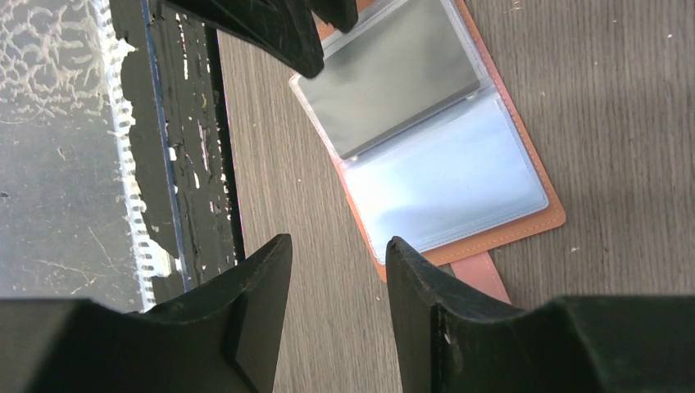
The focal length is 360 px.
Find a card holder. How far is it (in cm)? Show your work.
Location: (406, 102)
Opposite edges: (337, 170), (506, 91)
Size in pixels = √((506 − 337)² + (170 − 91)²) = 187 px
Physical size ≈ 9.9 cm
Distance = focal length × physical size ÷ size in pixels = 360 × 9.9 ÷ 187 = 19.1 cm
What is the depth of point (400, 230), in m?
0.198
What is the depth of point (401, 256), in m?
0.115
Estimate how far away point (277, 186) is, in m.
0.249
